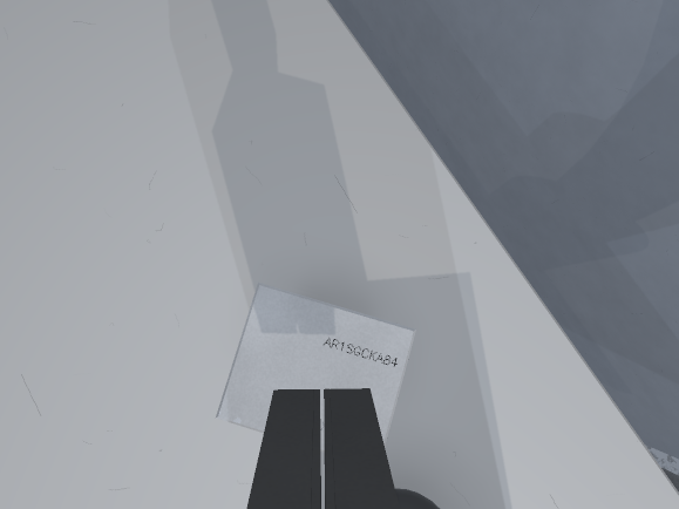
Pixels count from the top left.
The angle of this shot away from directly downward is 7°.
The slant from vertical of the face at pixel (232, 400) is 90°.
